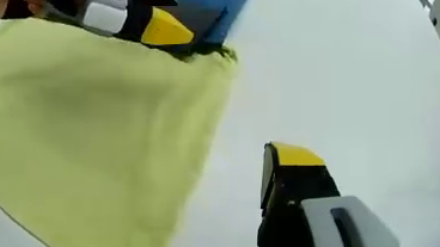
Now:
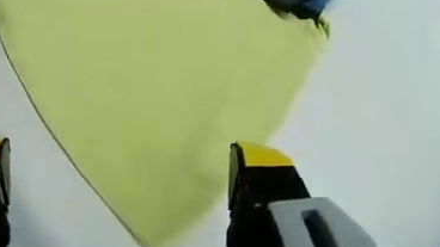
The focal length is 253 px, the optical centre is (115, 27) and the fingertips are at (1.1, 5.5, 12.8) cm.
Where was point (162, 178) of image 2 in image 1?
[118, 234]
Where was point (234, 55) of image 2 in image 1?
[148, 114]
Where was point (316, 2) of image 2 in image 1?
[217, 34]
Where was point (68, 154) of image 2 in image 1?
[35, 235]
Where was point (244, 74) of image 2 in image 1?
[160, 128]
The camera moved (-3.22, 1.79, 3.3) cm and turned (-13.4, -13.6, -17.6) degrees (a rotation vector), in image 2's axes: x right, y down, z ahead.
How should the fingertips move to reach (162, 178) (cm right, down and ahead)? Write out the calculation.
Match in image 1: (118, 234)
Lens distortion: too large to triangulate
Estimated depth ≈ 13.2 cm
Right of the camera ≈ 2.9 cm
Down from the camera ≈ 9.2 cm
Offset = (right, down, depth) − fingertips = (2.9, 9.2, 13.2) − (1.1, 5.5, 12.8) = (1.8, 3.7, 0.4) cm
Would closing now pinch that exact spot? no
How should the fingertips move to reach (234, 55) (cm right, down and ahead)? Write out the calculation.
Match in image 1: (148, 114)
Lens distortion: too large to triangulate
Estimated depth ≈ 18.4 cm
Right of the camera ≈ 9.5 cm
Down from the camera ≈ 2.2 cm
Offset = (right, down, depth) − fingertips = (9.5, 2.2, 18.4) − (1.1, 5.5, 12.8) = (8.4, -3.3, 5.6) cm
Would closing now pinch that exact spot? no
